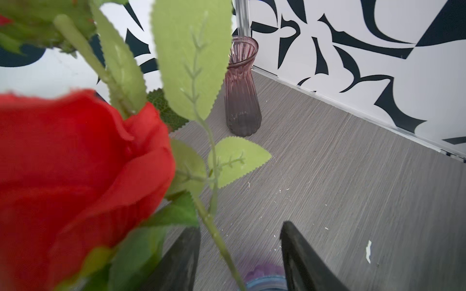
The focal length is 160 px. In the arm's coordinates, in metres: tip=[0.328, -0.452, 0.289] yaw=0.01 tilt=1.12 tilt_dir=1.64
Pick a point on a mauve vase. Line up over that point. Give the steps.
Mauve vase: at (241, 88)
Spot straight below the gripper: (256, 260)
Gap right in the image: about -0.003 m
Gap up in the image: about 0.281 m
Image right, in the arm's axes = (cos(yaw), sin(yaw)) = (cos(0.01), sin(0.01)) = (1.000, 0.010)
Image up, in the arm's axes = (-sin(yaw), cos(yaw)) = (-0.010, 1.000)
Move = gap right * image right + gap up * image up = -0.003 * (1.000, 0.010) + 0.281 * (-0.010, 1.000) = (-0.006, 0.281) m
Goal = tip + move = (0.328, -0.452) + (-0.006, 0.281) = (0.322, -0.171) m
Distance to move = sqrt((-0.006)^2 + 0.281^2) = 0.281 m
Lined up before the move (within 0.02 m)? 0.281 >= 0.02, so no
